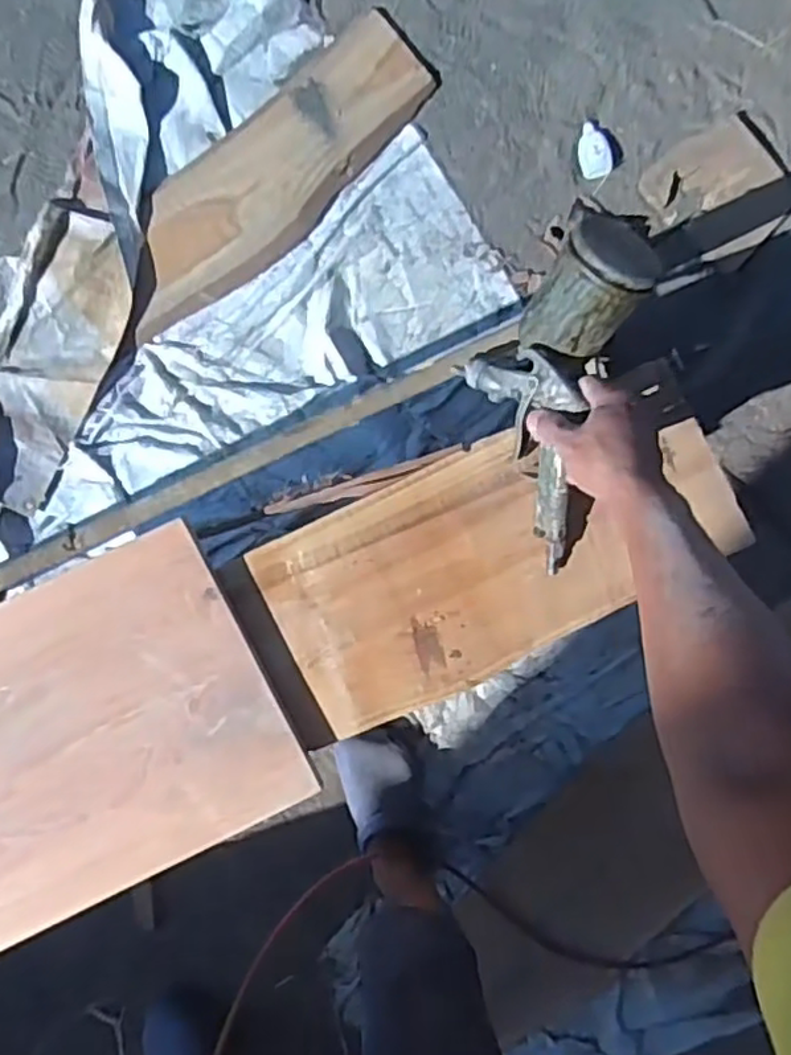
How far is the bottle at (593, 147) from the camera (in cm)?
117.9
